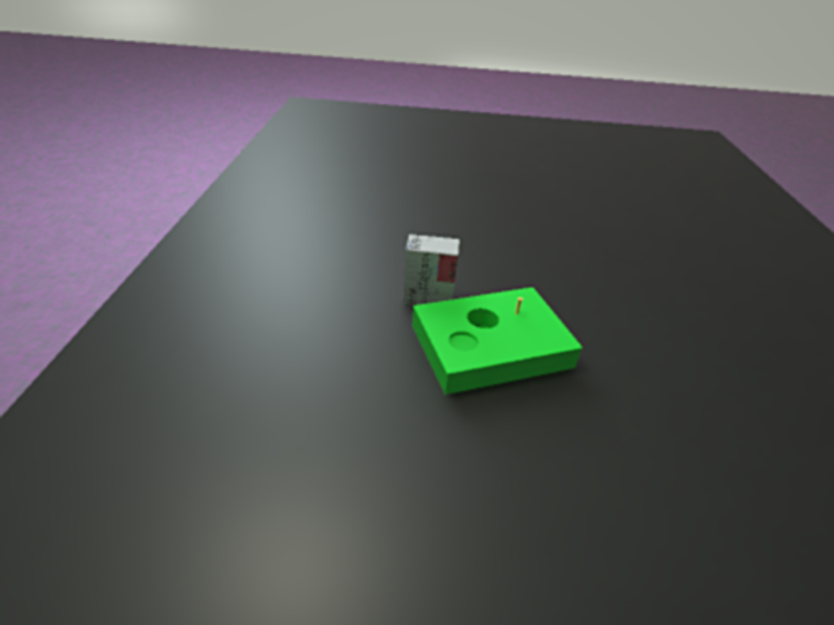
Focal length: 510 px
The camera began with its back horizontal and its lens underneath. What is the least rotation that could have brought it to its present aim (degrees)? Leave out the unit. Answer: 51
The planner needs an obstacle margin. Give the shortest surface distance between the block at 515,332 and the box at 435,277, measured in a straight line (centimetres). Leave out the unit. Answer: 1.4
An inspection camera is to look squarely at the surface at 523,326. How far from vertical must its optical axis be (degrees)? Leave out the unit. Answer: 0
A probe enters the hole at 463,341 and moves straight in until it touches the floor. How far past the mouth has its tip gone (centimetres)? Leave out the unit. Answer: 0.5
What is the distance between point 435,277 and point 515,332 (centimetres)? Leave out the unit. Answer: 9.9
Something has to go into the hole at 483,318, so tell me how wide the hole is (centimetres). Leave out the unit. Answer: 3.2
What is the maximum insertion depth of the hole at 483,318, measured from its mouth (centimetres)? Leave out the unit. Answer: 2.2
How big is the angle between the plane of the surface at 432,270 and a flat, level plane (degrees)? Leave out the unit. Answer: 90
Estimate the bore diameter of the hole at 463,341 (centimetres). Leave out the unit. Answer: 2.8
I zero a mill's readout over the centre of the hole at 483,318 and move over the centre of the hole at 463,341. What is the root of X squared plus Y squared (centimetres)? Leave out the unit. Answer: 4.0
